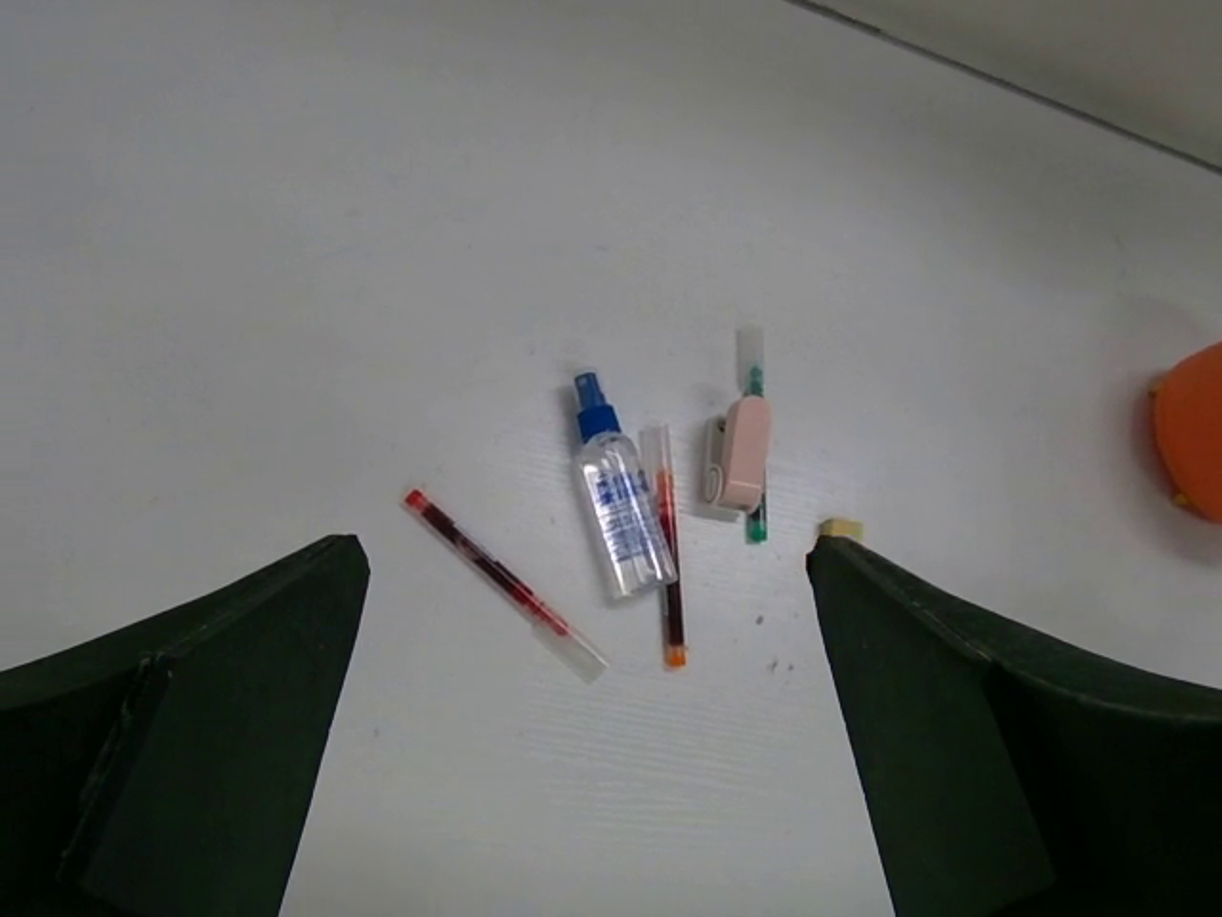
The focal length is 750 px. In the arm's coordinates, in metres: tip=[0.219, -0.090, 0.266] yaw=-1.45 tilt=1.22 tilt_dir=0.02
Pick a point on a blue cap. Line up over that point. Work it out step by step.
Blue cap: pixel (596, 419)
Going straight down, the gripper lands at: (471, 651)
Offset right in the image: about 0.061 m
Offset up in the image: about 0.126 m
Image right, in the arm's axes = (cos(yaw), sin(yaw)) = (cos(-1.45), sin(-1.45)) = (0.121, -0.993)
Image up, in the arm's axes = (-sin(yaw), cos(yaw)) = (0.993, 0.121)
Move = offset right * image right + offset up * image up = 0.061 * (0.121, -0.993) + 0.126 * (0.993, 0.121) = (0.132, -0.045) m
New position = tip + move = (0.219, -0.090) + (0.132, -0.045) = (0.351, -0.135) m
Distance to move = sqrt(0.132^2 + (-0.045)^2) = 0.139 m
Lined up before the move (within 0.02 m)? 0.139 >= 0.02, so no
